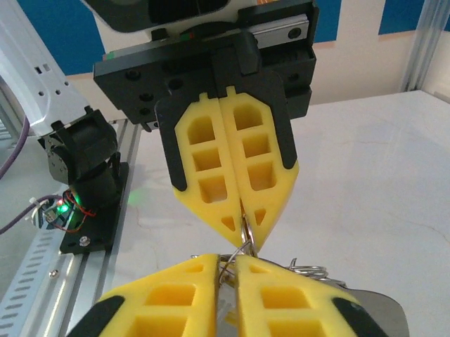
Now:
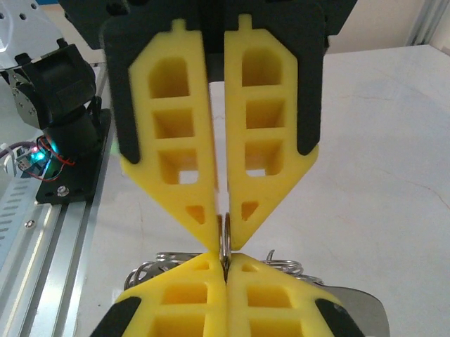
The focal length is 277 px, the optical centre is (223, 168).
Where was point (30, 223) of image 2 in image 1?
[54, 273]
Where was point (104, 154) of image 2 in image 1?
[122, 205]
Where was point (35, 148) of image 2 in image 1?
[60, 201]
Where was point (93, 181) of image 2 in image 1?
[112, 231]
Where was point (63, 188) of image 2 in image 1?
[85, 238]
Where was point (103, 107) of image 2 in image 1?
[121, 161]
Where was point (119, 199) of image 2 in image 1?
[136, 248]
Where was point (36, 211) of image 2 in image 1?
[59, 261]
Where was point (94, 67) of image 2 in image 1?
[113, 124]
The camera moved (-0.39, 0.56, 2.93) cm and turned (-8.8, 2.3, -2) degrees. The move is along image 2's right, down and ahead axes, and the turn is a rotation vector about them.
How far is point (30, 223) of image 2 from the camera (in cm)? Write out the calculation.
Match in image 1: (54, 273)
Lens distortion: small
Corrected for the turn = (54, 273) rotated by (8.8, -2.3, 2) degrees = (43, 223)
Shift in x = 43 - 30 = 13 px
Pixels from centre = 43 - 223 = -180 px
Depth = (focal length * move right - pixels from centre * move ahead) / shift = (277 * (-0.39) - (-180) * 2.93) / 13 = (-108.03 - (-527.4)) / 13 = 419.37 / 13 = 32.3 cm
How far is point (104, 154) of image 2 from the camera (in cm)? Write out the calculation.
Match in image 1: (122, 205)
Lens distortion: small
Corrected for the turn = (122, 205) rotated by (8.8, -2.3, 2) degrees = (110, 159)
Shift in x = 110 - 104 = 6 px, too small to triangulate
Depth by eye ~ 40.6 cm
